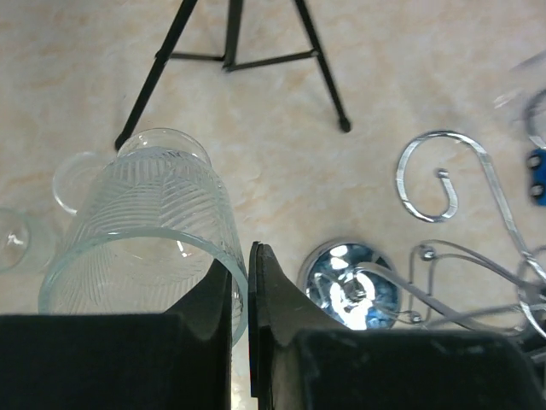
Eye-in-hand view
Question: In three-dimensional space, how far apart are point (498, 207) and point (54, 49)? Report lengths in inches. Format: JSON
Answer: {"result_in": 28.6}

Question: In three-dimensional space, how far apart are point (532, 122) and point (5, 106)? Report lengths in inches. Format: JSON
Answer: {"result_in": 32.8}

Question: In three-dimensional space, how far apart are point (533, 76) and point (80, 125)? Report lengths in inches. Format: JSON
Answer: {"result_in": 29.8}

Question: Does point (54, 49) appear closer to the camera than point (532, 122) in this picture? Format: JSON
Answer: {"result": true}

Question: Is the gap between the camera and point (498, 207) smaller than 12 in? Format: JSON
Answer: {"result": false}

